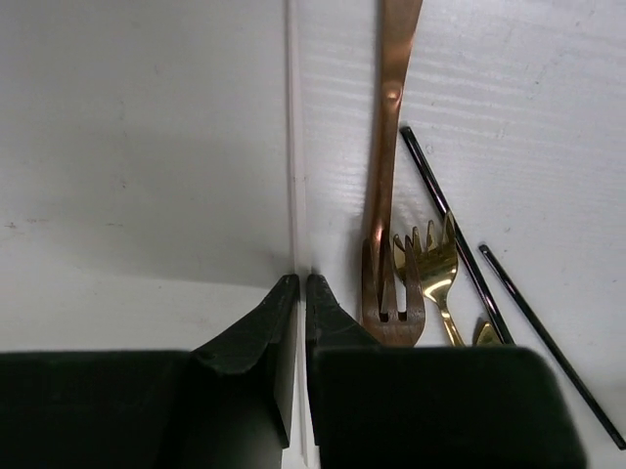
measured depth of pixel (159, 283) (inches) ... 6
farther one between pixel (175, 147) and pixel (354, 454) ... pixel (175, 147)
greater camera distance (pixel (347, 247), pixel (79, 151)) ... pixel (347, 247)
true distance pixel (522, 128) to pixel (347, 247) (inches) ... 3
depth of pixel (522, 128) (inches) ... 5
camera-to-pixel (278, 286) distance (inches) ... 5
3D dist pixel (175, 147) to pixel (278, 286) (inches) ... 2
